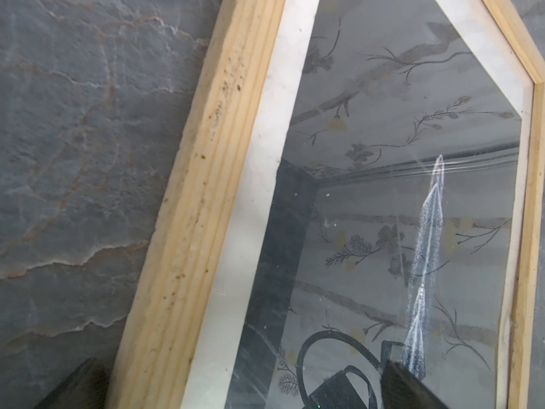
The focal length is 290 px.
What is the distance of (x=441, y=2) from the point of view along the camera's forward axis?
0.208 metres

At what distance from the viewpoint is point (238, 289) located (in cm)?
11.6

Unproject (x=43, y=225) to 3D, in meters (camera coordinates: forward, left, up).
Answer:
(0.086, 0.072, -0.006)

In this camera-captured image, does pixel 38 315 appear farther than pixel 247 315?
No

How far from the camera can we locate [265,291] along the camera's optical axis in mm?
124

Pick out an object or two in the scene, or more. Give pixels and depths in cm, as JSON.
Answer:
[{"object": "wooden strip", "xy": [195, 229], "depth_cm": 9.3}]

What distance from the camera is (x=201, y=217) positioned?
0.307 ft

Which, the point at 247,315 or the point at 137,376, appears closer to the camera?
the point at 137,376

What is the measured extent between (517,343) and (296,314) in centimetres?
24.6

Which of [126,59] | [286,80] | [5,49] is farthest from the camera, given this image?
[286,80]

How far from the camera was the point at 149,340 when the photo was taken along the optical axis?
8.4 centimetres

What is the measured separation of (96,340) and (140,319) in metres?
0.022

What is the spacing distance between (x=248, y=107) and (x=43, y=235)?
78 millimetres

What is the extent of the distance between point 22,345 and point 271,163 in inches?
4.05

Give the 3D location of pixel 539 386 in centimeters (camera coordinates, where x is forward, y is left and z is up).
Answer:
(34.6, -29.1, -18.8)

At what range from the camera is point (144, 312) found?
86 millimetres

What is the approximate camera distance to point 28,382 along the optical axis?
0.083 metres

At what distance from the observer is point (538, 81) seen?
32.3 centimetres
